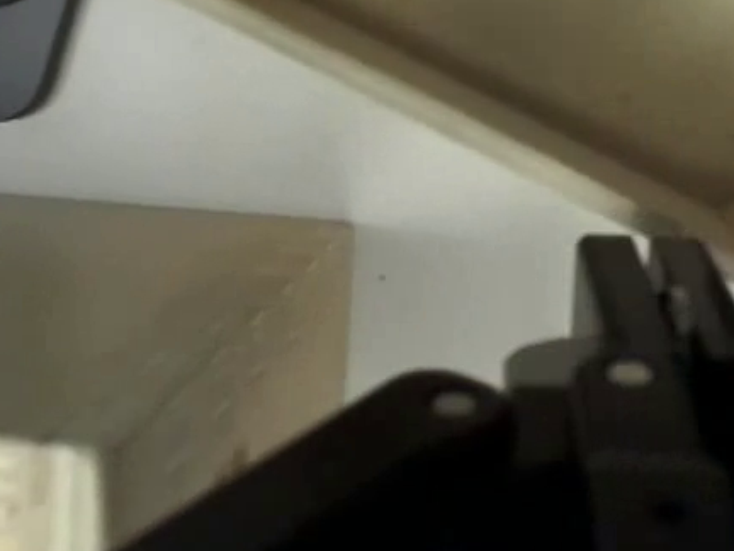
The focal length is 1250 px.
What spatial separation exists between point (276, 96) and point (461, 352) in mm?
66

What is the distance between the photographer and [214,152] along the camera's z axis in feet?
0.860

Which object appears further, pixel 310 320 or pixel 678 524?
pixel 310 320

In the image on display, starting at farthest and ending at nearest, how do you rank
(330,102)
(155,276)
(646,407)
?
(330,102)
(155,276)
(646,407)

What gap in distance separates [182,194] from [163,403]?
0.128 meters

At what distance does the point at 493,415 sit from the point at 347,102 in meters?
0.146

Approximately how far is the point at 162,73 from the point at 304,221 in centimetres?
4.3

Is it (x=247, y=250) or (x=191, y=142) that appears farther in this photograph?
(x=191, y=142)

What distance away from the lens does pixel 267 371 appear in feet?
0.623

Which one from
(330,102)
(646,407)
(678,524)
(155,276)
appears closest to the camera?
(678,524)

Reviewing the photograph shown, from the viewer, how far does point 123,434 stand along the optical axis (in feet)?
0.429

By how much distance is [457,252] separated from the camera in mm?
259

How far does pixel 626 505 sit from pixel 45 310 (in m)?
0.104

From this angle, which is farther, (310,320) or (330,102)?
(330,102)

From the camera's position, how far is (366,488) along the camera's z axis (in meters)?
0.108

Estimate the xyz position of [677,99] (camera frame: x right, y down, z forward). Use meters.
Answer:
(0.062, -0.035, 0.244)

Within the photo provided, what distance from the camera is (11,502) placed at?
0.418 ft

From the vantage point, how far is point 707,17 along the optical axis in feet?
0.787

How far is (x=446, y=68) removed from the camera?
0.818ft

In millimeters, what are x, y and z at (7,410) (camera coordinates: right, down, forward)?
(-38, 14, 136)

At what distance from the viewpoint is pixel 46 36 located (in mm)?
256

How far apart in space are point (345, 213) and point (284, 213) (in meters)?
0.013

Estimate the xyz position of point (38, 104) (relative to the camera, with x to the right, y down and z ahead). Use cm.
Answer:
(-6.9, -3.6, 26.3)
